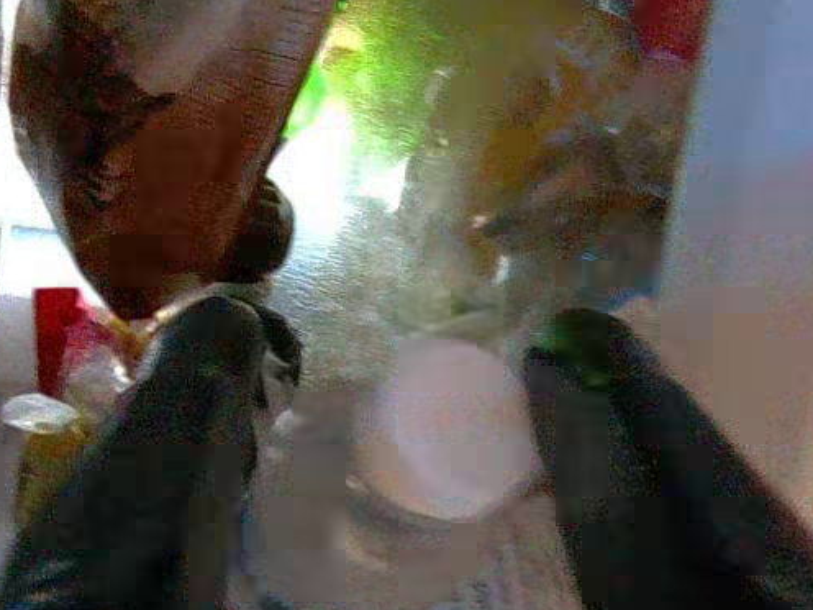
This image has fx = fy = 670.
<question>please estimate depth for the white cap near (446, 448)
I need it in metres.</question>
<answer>Approximately 0.095m.</answer>
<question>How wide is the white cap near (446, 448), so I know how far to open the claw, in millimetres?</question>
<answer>Around 24mm, I'd say.</answer>
